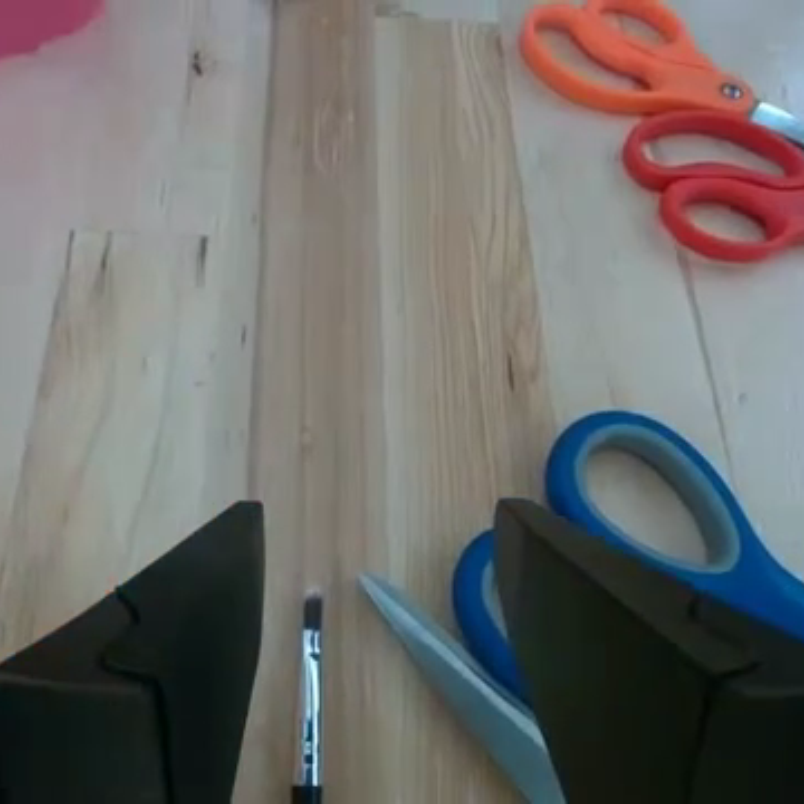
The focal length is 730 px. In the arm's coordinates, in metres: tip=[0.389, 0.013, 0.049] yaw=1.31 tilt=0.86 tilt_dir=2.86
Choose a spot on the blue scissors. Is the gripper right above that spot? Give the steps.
Blue scissors: pixel (744, 577)
Where the gripper would land: (365, 622)
Error right in the image ≈ 0.085 m
Error up in the image ≈ 0.008 m
Image right, in the arm's axes = (cos(yaw), sin(yaw)) = (cos(1.31), sin(1.31)) = (0.258, 0.966)
Image up, in the arm's axes = (-sin(yaw), cos(yaw)) = (-0.966, 0.258)
Move = error right × image right + error up × image up = 0.085 × (0.258, 0.966) + 0.008 × (-0.966, 0.258) = (0.014, 0.084) m
Target = tip + move = (0.389, 0.013) + (0.014, 0.084) = (0.403, 0.097) m
Length of the move = √(0.014² + 0.084²) = 0.085 m
Lined up (within 0.02 m)? 0.085 ≥ 0.02, so no
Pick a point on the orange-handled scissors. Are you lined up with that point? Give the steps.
Orange-handled scissors: pixel (684, 81)
Where the gripper would land: (365, 622)
Error right in the image ≈ 0.109 m
Error up in the image ≈ 0.171 m
Image right, in the arm's axes = (cos(yaw), sin(yaw)) = (cos(1.31), sin(1.31)) = (0.258, 0.966)
Image up, in the arm's axes = (-sin(yaw), cos(yaw)) = (-0.966, 0.258)
Move = error right × image right + error up × image up = 0.109 × (0.258, 0.966) + 0.171 × (-0.966, 0.258) = (-0.137, 0.149) m
Target = tip + move = (0.389, 0.013) + (-0.137, 0.149) = (0.252, 0.162) m
Length of the move = √((-0.137)² + 0.149²) = 0.202 m
Lined up (within 0.02 m)? 0.202 ≥ 0.02, so no
